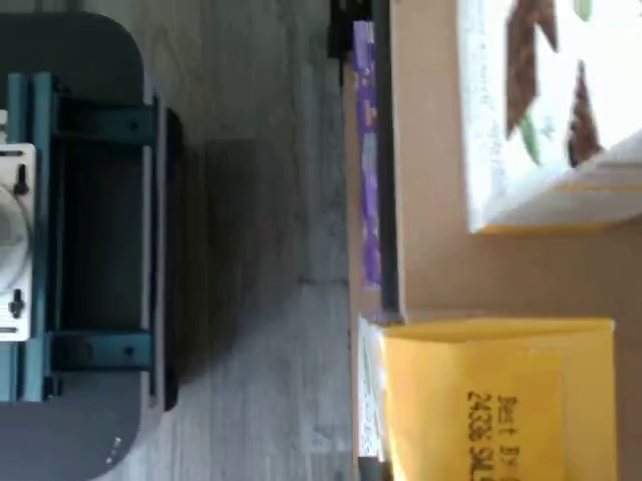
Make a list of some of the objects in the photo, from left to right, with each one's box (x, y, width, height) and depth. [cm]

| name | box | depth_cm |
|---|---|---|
| purple box | [353, 21, 28, 266] | 74.5 |
| white cardboard box | [458, 0, 184, 232] | 15.4 |

